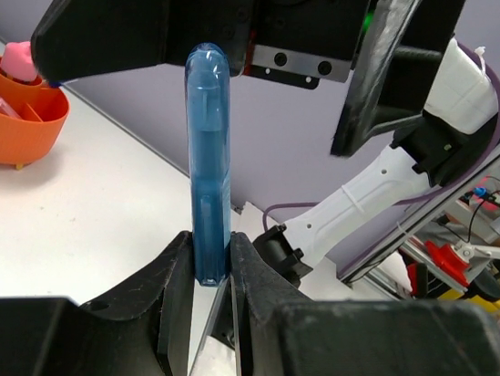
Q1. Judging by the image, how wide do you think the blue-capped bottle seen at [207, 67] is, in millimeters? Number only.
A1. 13

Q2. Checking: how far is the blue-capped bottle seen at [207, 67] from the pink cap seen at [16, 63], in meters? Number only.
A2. 0.443

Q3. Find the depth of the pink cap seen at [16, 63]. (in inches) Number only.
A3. 17.2

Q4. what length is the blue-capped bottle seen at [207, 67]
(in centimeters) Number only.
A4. 8.1

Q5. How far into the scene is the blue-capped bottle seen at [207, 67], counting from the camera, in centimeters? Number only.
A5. 10.0

